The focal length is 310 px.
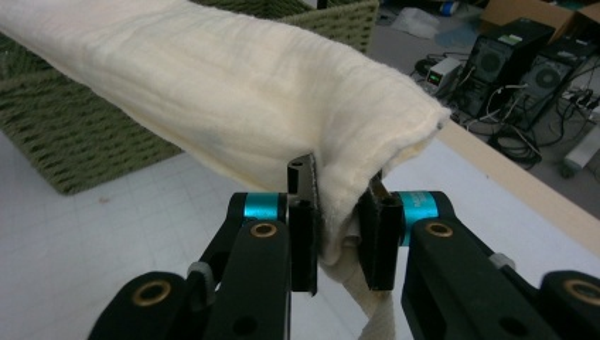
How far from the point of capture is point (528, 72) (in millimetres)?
1337

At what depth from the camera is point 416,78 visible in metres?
1.75

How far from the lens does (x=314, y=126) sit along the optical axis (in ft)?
0.36

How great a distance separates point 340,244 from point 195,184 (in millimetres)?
248

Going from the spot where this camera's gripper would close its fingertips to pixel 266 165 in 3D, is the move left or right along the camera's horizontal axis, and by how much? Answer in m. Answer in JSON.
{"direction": "left", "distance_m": 0.022}

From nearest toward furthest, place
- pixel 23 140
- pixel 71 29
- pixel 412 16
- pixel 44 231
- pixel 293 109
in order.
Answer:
pixel 293 109 < pixel 71 29 < pixel 23 140 < pixel 44 231 < pixel 412 16

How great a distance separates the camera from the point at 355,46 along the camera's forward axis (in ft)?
1.26

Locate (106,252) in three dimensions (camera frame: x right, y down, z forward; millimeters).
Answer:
(-161, 70, 256)

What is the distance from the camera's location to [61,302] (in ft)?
0.74

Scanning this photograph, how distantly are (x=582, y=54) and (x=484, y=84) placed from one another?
361 mm

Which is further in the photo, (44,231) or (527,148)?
(527,148)

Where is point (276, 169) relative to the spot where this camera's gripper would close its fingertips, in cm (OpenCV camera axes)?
(-1.8, -0.7, 0.8)

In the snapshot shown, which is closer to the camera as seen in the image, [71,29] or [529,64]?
[71,29]

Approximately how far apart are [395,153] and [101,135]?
0.908ft

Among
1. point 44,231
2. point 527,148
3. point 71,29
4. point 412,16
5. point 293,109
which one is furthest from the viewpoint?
point 412,16

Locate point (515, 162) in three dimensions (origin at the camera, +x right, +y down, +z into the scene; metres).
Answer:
(0.924, -0.031, 1.306)

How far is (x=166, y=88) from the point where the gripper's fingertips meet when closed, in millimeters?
79

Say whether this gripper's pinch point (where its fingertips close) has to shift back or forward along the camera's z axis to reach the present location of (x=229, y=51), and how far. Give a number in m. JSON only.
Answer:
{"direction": "forward", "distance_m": 0.019}

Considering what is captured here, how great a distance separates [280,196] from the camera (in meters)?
0.08

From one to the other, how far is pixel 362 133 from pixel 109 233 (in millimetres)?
264

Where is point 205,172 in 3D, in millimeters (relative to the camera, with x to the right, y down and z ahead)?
(-98, 3, 322)

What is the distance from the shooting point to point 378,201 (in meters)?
0.08

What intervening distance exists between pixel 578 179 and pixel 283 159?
5.374 feet

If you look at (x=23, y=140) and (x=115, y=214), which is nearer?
(x=23, y=140)

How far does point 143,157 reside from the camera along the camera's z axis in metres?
0.31

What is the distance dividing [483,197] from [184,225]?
0.30 meters

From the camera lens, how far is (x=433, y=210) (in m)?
0.08
